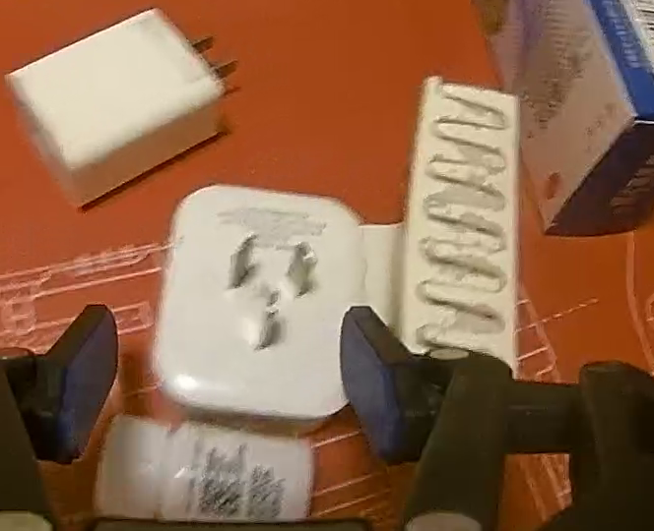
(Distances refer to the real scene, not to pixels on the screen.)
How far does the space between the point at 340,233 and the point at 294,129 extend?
6.1cm

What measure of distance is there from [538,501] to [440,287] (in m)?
0.077

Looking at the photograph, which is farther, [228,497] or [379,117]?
[379,117]

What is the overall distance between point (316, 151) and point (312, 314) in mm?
73

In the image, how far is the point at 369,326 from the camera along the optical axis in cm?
13.6

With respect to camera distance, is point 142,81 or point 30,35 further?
point 30,35

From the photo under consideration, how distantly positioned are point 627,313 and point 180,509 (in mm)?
153

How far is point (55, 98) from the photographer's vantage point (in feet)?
0.632

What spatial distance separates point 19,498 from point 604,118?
0.175 meters

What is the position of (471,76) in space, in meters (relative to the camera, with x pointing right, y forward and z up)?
(0.054, 0.259, 0.067)

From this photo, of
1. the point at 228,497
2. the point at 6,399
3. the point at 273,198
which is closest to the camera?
the point at 6,399

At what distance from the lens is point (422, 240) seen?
17.6cm

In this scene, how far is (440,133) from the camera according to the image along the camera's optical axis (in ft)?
0.612

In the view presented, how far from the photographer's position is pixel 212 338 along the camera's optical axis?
6.72 inches

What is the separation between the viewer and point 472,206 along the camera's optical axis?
18.2 cm

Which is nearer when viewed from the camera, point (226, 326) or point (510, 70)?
point (226, 326)

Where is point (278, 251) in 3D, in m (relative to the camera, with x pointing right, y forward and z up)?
(-0.012, 0.181, 0.004)

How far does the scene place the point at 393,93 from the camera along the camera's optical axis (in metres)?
0.248

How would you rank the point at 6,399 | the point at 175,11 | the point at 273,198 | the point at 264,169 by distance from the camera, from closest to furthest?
the point at 6,399
the point at 273,198
the point at 264,169
the point at 175,11

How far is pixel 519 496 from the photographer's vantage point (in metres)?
0.197

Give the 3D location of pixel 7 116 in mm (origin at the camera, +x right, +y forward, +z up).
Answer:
(-102, 215, 46)

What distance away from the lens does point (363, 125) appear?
0.240m

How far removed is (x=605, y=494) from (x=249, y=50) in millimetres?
208
